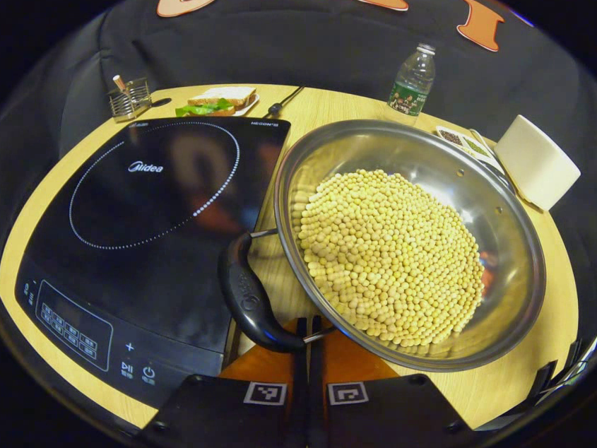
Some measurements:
Locate the black induction cooktop and estimate the distance from the camera (cm).
[150, 229], 14cm

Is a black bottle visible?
no

